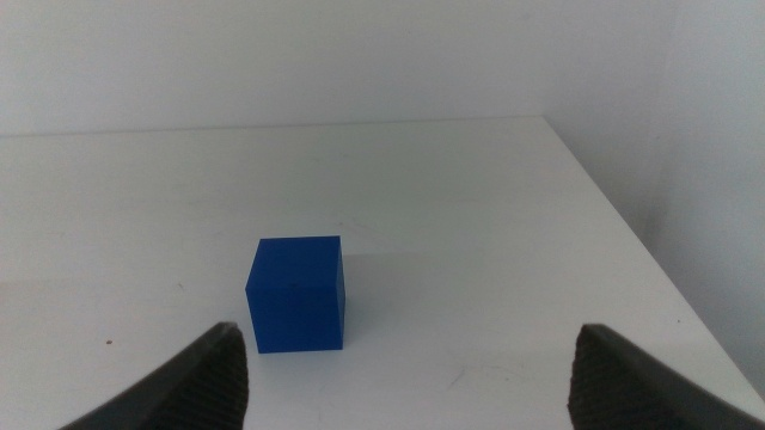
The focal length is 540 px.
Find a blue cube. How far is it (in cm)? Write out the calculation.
Pixel: (294, 296)
Edges: (292, 238), (298, 351)
Span in pixels = sqrt((298 - 292)**2 + (351 - 238)**2) = 113 px
Real span ~ 6.8 cm
Depth = focal length * real span / span in pixels = 540 * 6.8 / 113 = 32.5 cm
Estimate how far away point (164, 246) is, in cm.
42.4
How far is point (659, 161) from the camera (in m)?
0.639
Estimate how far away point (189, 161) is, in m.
0.558
